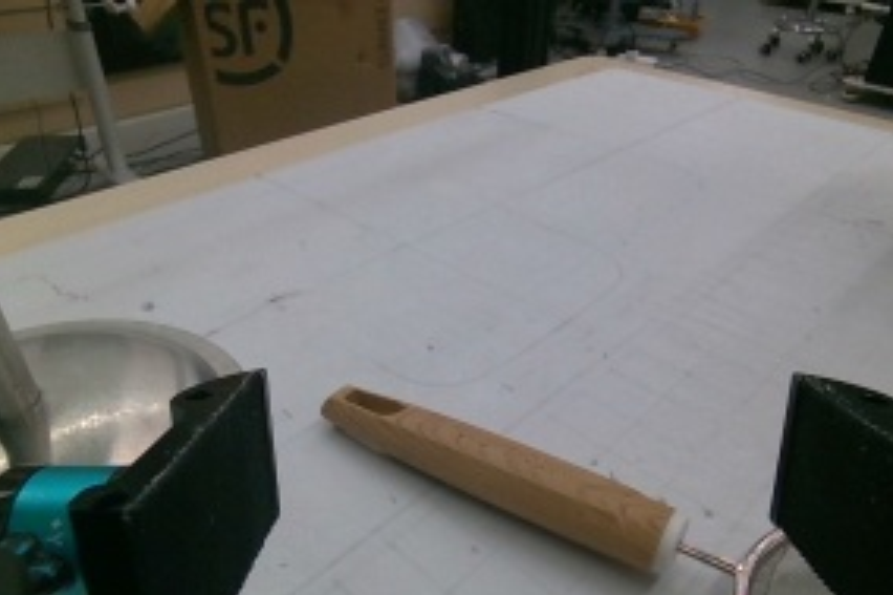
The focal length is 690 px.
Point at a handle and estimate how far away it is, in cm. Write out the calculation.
Pixel: (501, 476)
Opposite edges: (331, 394), (679, 549)
Span in pixels = sqrt((679 - 331)^2 + (549 - 394)^2) = 381 px
Actual span ≈ 12.1 cm
Distance from the camera = focal length * actual span / span in pixels = 690 * 12.1 / 381 = 21.9 cm
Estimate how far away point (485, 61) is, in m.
2.97
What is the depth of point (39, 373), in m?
0.25
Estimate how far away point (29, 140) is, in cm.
197.0
